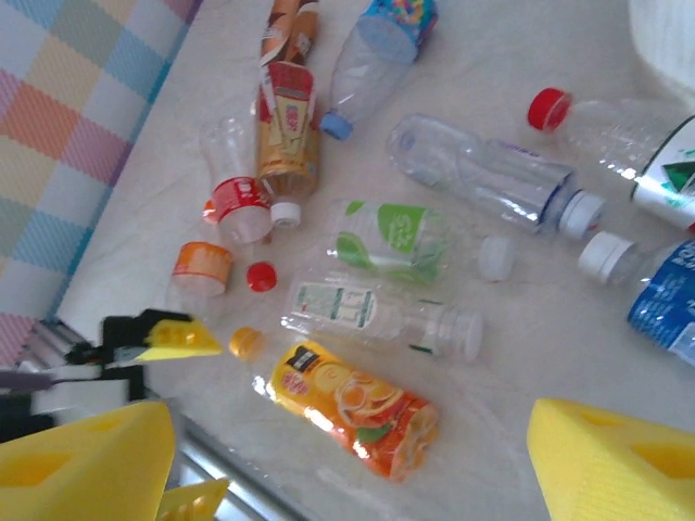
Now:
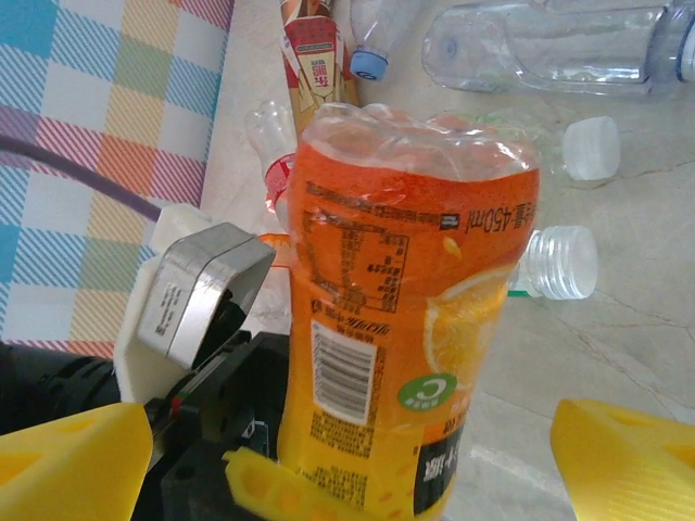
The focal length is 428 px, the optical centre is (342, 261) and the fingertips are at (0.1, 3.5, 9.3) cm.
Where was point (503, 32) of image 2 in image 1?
[455, 151]
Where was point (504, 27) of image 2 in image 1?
[456, 148]
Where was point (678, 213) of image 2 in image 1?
[538, 315]
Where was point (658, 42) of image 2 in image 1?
[552, 201]
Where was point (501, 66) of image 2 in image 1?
[444, 172]
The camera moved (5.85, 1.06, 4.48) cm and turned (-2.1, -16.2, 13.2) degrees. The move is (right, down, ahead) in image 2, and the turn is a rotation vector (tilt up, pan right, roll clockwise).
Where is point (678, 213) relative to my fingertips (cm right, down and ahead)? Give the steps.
In image 1: (538, 315)
Lens distortion: small
With the camera's turn undone = (538, 315) rotated by (2.1, 16.2, -13.2) degrees = (717, 237)
Shift in x = 717 − 678 = 39 px
Pixels from centre = 717 − 342 = 375 px
Depth = (focal length × move right − pixels from centre × move ahead) ÷ shift = (428 × 5.85 − 375 × 4.48) ÷ 39 = (2503.8 − 1680) ÷ 39 = 823.8 ÷ 39 = 21.1 cm
Right of the camera ≈ 16.8 cm
Down from the camera ≈ -2.4 cm
From the fingertips = (right, down, depth) − fingertips = (16.8, -2.4, 21.1) − (0.1, 3.5, 9.3) = (16.7, -5.9, 11.8) cm
If I closed now, would that point be between the fingertips? no
